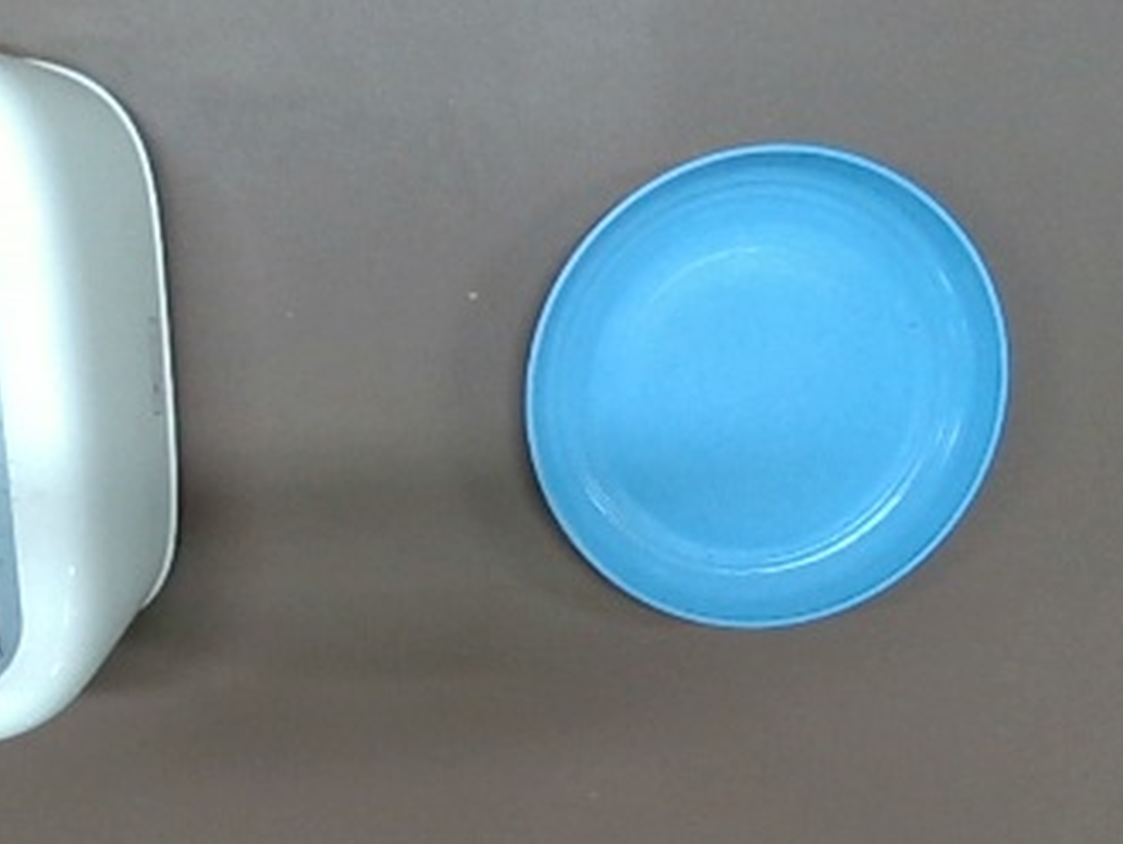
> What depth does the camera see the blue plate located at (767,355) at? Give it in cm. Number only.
55.4
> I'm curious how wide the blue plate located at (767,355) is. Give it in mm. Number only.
196
